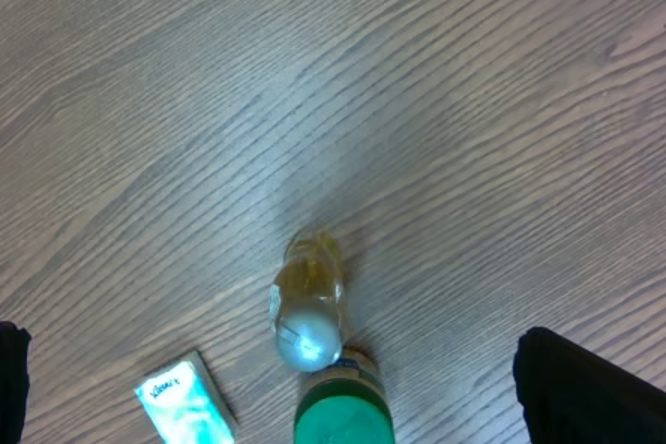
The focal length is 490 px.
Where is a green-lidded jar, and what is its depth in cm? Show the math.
Location: (342, 416)
Edges: (300, 396), (384, 396)
Size in the image = 384 - 300 = 84 px
Physical size ≈ 5.6 cm
Depth = focal length * physical size / size in the image = 490 * 5.6 / 84 = 32.7 cm
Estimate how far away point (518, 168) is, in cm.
37.8
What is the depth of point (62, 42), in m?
0.405
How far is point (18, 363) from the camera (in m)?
0.091
